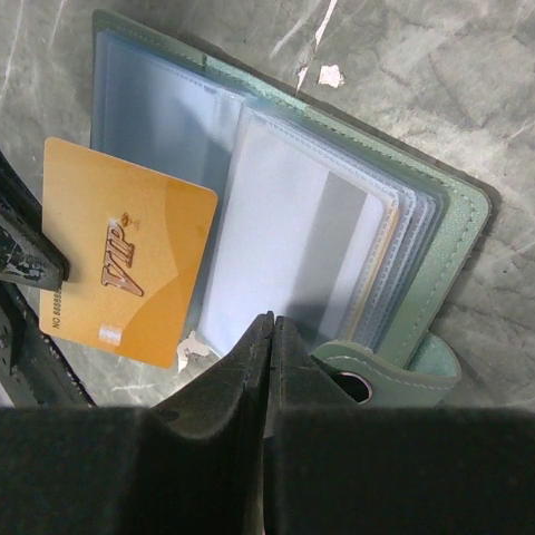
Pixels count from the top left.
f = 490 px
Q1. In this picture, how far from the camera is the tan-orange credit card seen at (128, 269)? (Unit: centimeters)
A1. 16.8

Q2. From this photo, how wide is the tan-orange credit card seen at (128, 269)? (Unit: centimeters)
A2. 5.2

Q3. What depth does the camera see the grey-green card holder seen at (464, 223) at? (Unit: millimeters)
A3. 116

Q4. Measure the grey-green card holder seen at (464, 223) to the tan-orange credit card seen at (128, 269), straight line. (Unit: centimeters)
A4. 11.2

